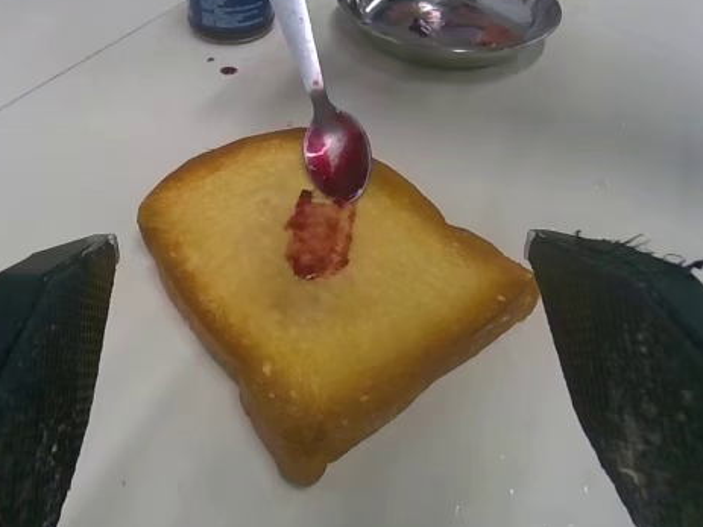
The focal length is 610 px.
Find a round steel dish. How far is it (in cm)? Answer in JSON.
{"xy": [479, 29], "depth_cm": 39.3}
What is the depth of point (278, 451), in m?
0.18
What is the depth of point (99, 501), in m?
0.18
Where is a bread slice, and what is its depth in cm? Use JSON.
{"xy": [401, 295], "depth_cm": 21.3}
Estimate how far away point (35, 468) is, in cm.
6.8
